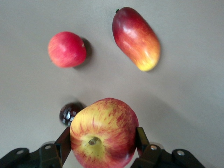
Not the length, the width: how wide is the red fruit near (66, 49) in metres?
0.076 metres
Need the closer of the red fruit near (66, 49) and the apple near (103, 132) to the camera.
the apple
What distance separates the red fruit near (66, 49) from the apple near (103, 132) in metres?
0.201 metres
